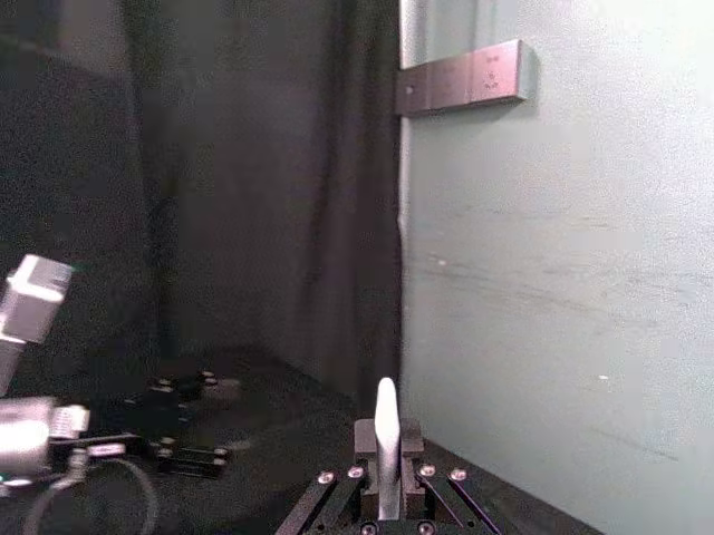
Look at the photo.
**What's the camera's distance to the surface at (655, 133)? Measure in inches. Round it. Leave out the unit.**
23

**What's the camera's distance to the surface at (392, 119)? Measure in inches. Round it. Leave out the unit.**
33

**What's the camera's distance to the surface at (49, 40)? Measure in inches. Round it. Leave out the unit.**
23

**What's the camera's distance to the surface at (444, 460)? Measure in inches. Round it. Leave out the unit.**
20

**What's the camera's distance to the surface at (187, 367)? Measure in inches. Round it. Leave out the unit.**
29

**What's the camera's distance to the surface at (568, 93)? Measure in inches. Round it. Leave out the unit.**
26

